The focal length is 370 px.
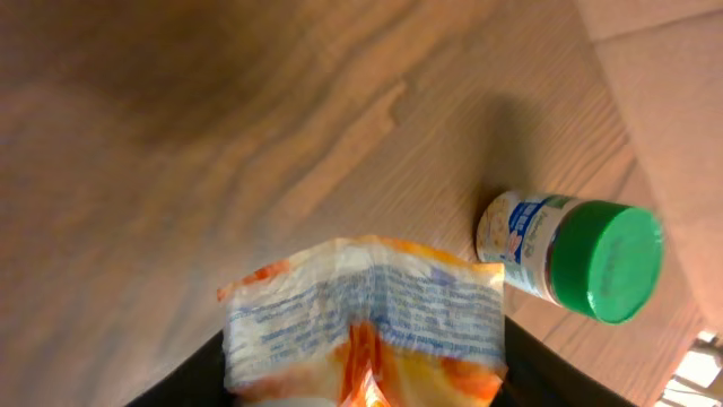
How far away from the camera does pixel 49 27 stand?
5.99 inches

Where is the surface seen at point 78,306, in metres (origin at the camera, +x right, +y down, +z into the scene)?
(-0.130, 0.049, 0.168)

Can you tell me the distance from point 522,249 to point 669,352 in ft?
1.153

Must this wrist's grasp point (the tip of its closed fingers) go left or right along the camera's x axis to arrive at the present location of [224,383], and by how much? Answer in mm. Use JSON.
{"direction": "left", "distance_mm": 24}

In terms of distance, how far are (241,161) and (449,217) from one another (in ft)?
0.469

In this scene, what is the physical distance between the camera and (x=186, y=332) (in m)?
0.190

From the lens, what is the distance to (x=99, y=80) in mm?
162

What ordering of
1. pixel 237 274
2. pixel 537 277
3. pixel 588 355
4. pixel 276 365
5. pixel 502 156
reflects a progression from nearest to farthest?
1. pixel 276 365
2. pixel 237 274
3. pixel 537 277
4. pixel 502 156
5. pixel 588 355

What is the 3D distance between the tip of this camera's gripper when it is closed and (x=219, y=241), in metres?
0.122

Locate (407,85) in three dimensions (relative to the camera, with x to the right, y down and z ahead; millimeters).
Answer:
(31, -73, 228)

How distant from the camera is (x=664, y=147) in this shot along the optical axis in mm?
334

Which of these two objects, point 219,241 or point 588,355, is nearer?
point 219,241

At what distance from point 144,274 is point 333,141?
0.119 meters

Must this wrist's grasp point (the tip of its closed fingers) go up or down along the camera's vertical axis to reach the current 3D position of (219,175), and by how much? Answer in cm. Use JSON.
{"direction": "up", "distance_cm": 4.8}

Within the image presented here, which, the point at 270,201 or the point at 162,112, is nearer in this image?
the point at 162,112

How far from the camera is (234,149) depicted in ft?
0.621

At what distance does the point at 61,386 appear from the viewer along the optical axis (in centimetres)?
16.9

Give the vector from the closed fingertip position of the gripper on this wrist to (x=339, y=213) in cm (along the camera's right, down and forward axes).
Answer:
(-1.1, -2.8, 12.4)

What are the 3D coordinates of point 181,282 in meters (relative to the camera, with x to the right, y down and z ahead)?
(-0.090, 0.041, 0.186)

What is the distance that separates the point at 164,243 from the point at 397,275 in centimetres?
15.1

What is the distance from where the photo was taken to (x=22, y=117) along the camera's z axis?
15.2cm

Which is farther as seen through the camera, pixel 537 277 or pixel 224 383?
pixel 537 277

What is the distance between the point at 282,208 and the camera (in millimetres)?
204

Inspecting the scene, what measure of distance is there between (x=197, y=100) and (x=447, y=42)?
6.24 inches

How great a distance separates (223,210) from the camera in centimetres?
19.0

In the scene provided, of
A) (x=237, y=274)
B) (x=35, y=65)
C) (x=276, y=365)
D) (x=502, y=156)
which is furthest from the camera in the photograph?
(x=502, y=156)

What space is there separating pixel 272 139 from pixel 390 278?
0.145 m
